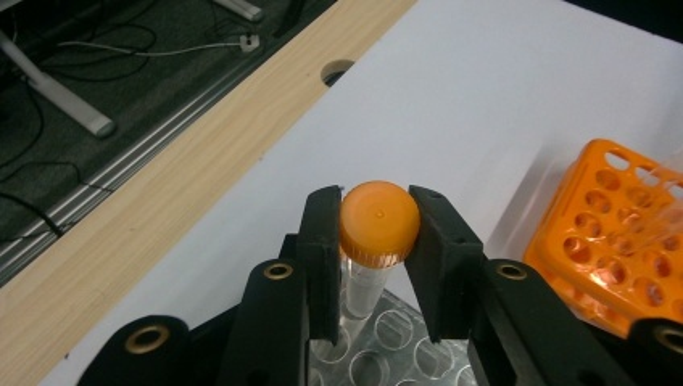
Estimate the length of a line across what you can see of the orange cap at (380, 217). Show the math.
Real span: about 2.3 cm
Edge pixels: (380, 182), (380, 267)
Apparent span = 267 - 182 = 85 px
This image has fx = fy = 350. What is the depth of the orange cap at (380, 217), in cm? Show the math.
Depth = focal length * real span / apparent span = 350 * 2.3 / 85 = 9.5 cm
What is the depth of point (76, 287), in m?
0.279
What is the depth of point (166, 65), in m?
1.303
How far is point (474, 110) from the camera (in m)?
0.346
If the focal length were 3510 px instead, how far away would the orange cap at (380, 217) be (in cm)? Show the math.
Depth = focal length * real span / apparent span = 3510 * 2.3 / 85 = 95.0 cm
